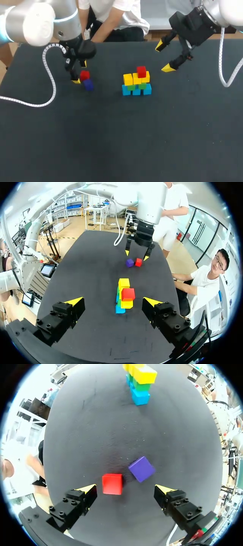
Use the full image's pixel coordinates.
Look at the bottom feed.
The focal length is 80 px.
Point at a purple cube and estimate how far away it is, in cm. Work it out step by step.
Position in the image: (142, 469)
Endpoints: (135, 461), (148, 477)
Span in pixels = √((148 - 135)² + (477 - 461)²) = 21 px
Physical span ≈ 3.2 cm
Depth = focal length × physical span / span in pixels = 80 × 3.2 / 21 = 12.2 cm
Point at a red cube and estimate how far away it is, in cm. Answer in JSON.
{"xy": [112, 483], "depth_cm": 12.1}
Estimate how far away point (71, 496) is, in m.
0.06
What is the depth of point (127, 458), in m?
0.15
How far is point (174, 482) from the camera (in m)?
0.14
